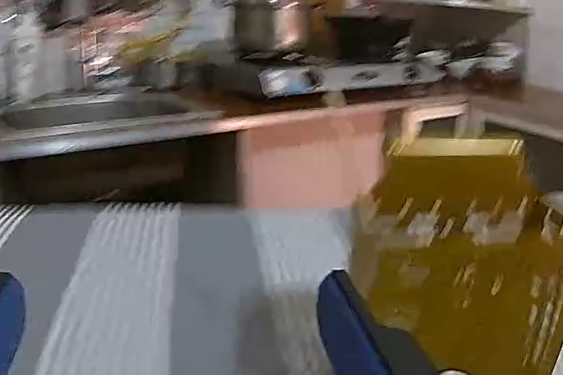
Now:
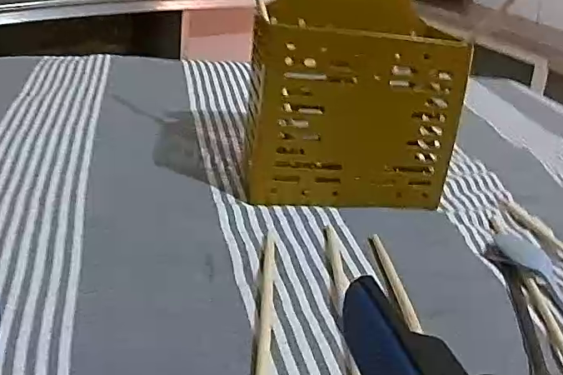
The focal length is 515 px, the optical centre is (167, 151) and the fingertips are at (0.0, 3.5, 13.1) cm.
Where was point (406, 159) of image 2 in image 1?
[519, 356]
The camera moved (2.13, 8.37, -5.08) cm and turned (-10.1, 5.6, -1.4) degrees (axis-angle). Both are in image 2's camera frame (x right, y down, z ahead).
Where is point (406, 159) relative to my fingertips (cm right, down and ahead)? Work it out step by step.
Match in image 1: (519, 356)
Lens distortion: too large to triangulate
Estimated depth ≈ 33.8 cm
Right of the camera ≈ 16.9 cm
Down from the camera ≈ 0.6 cm
Offset = (right, down, depth) − fingertips = (16.9, 0.6, 33.8) − (0.0, 3.5, 13.1) = (16.9, -2.9, 20.7) cm
Between the fingers? no
